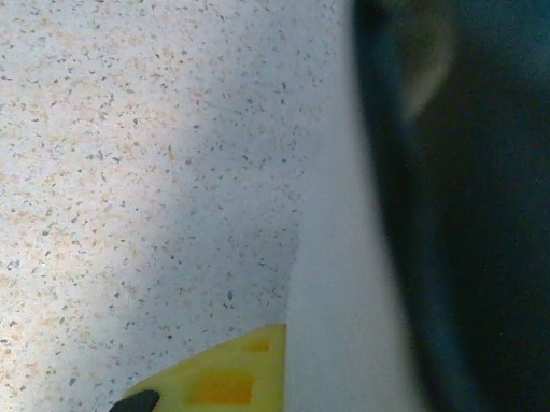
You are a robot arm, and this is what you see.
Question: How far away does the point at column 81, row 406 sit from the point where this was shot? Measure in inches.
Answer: I'd say 9.1 in.

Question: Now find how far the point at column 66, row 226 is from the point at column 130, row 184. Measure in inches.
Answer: 1.7 in or so.

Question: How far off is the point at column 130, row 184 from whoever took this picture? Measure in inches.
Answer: Around 9.9 in.

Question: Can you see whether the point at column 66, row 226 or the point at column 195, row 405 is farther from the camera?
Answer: It would be the point at column 66, row 226.

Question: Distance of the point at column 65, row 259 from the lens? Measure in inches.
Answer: 9.4 in, roughly.

